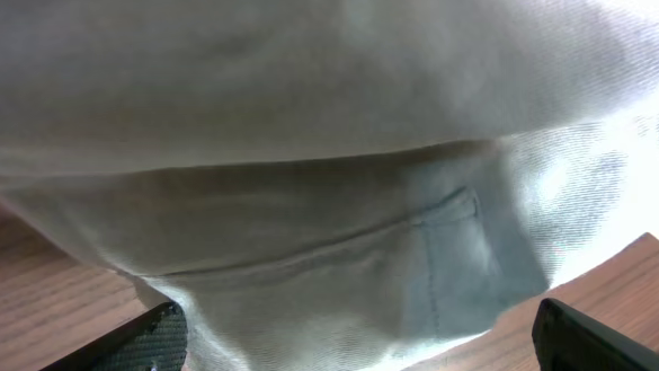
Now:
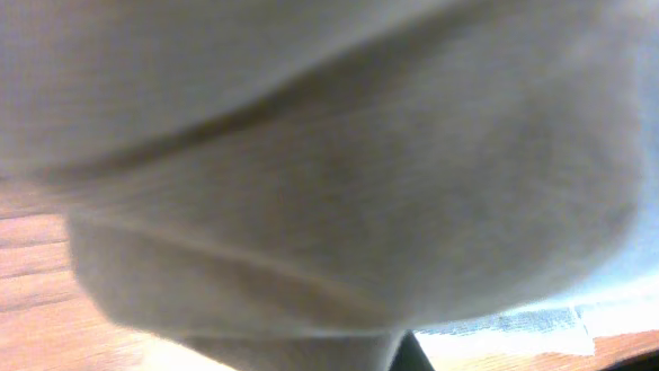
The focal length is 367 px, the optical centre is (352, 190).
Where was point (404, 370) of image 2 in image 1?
on the gripper
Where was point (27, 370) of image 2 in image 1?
out of view
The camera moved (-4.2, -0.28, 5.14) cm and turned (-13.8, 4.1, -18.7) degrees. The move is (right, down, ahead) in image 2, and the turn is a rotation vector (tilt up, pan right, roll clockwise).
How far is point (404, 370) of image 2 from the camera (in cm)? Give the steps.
Match in image 1: it moves with the camera, so can't triangulate
Depth ≈ 6.5 cm
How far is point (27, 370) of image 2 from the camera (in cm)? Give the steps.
Match in image 1: out of view, so can't triangulate
Depth ≈ 9.9 cm
